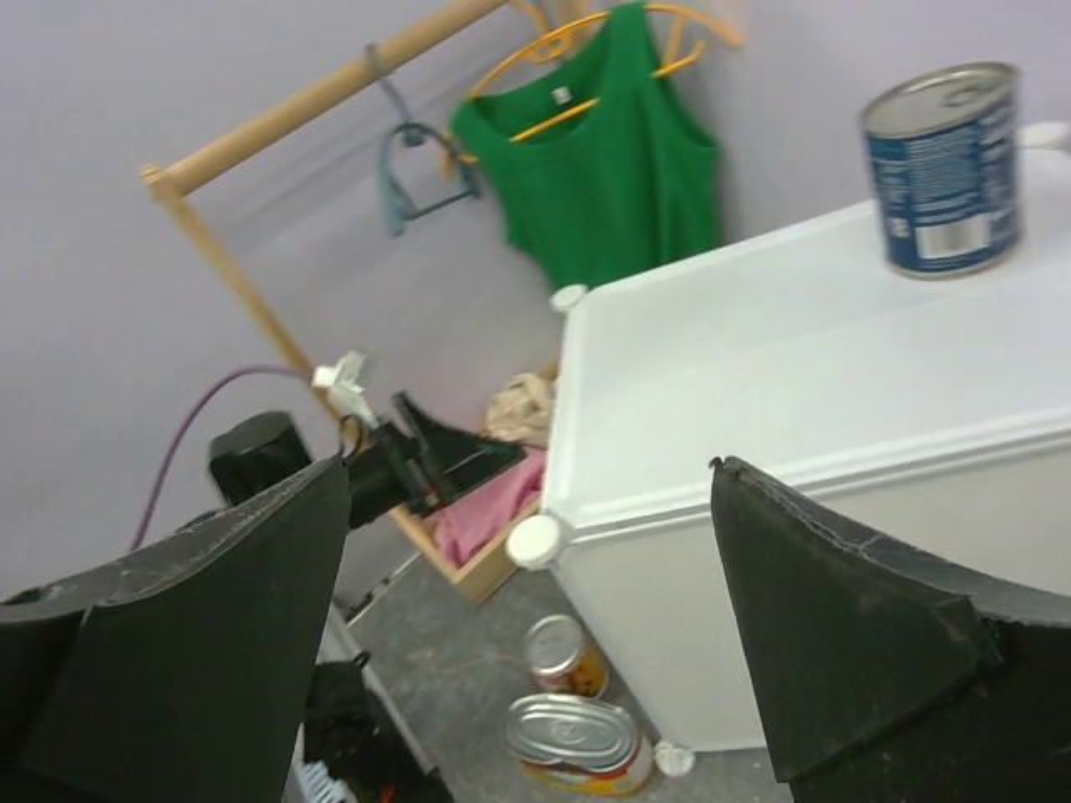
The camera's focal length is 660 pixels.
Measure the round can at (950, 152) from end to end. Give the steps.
Physical size ≈ 13.4 cm
Opposite edges: (935, 71), (972, 270)
Size in the image = √((972 - 935)² + (270 - 71)²) = 202 px
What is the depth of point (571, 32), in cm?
79.4
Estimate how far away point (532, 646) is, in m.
0.648
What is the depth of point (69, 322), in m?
0.701
